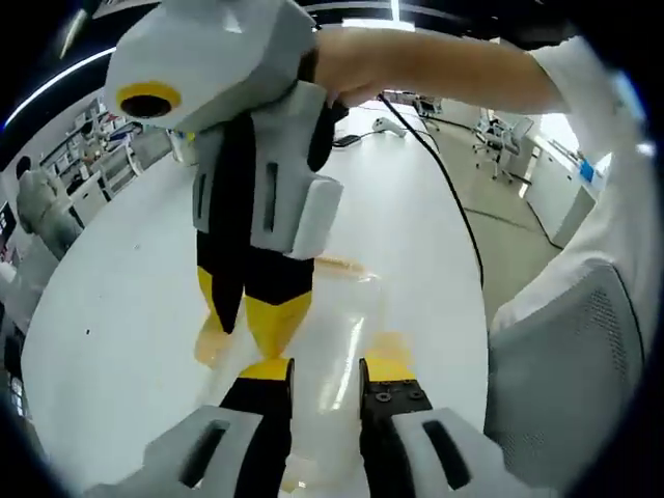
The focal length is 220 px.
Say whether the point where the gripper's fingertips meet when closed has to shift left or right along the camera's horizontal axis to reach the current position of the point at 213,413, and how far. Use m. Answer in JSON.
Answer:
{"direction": "left", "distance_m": 0.036}

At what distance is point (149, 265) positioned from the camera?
0.972 ft

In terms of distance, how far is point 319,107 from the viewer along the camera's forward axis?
66 millimetres

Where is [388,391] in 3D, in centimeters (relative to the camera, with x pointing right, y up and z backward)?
(2.5, -5.8, -8.0)

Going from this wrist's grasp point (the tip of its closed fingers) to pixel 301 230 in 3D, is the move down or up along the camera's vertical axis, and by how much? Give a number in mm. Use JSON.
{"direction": "up", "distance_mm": 60}

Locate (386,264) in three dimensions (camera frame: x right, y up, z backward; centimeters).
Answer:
(7.2, -0.9, -27.6)

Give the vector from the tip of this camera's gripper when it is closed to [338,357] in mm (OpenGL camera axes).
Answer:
(11, -48, -76)

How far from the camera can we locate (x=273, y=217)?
0.083m

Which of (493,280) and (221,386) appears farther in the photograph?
(493,280)

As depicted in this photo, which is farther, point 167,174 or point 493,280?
point 493,280

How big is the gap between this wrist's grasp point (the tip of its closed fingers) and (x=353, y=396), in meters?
0.095

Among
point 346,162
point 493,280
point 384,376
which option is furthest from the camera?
point 493,280

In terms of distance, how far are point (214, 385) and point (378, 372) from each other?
0.184 metres

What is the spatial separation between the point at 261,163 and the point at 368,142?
1.999 ft

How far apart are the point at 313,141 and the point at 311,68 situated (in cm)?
3.3

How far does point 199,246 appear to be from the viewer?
122 millimetres

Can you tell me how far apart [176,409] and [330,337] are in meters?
0.199

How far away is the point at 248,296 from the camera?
99 millimetres

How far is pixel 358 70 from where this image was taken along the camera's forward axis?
0.259 feet

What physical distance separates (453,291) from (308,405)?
0.693ft

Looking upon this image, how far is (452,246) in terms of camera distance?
0.292m

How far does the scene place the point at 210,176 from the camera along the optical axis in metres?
0.101

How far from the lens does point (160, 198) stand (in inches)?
18.19

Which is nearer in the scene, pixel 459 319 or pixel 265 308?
pixel 265 308

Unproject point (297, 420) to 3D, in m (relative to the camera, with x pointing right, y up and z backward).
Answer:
(-0.030, -0.149, -0.158)

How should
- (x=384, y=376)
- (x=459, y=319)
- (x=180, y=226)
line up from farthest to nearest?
(x=180, y=226)
(x=459, y=319)
(x=384, y=376)

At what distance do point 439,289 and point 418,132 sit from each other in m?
0.694
